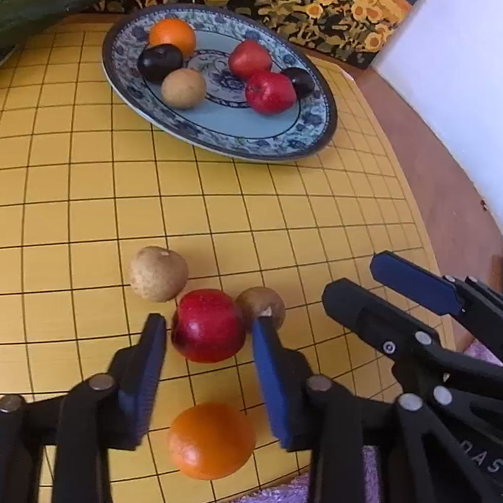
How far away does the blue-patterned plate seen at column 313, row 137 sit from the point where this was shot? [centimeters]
It's 19.4 centimeters away.

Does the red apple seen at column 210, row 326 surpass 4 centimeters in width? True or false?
False.

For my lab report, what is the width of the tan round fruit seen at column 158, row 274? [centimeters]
I'd estimate 2.4 centimeters.

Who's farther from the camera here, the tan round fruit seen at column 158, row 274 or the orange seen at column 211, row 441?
Probably the tan round fruit.

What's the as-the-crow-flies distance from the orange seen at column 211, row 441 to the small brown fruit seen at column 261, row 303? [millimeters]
About 61 millimeters, straight-line.

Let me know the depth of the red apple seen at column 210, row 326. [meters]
Approximately 0.112 meters.

